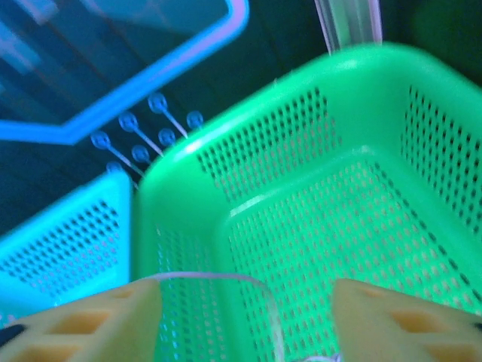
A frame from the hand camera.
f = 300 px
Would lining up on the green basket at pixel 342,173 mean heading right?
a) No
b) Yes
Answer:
b
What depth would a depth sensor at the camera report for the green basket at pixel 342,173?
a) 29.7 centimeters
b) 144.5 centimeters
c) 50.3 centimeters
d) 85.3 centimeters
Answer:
a
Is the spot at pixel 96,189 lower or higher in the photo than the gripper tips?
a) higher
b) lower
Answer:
a
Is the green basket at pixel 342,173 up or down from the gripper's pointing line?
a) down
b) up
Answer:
a
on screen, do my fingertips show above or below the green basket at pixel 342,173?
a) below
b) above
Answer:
a
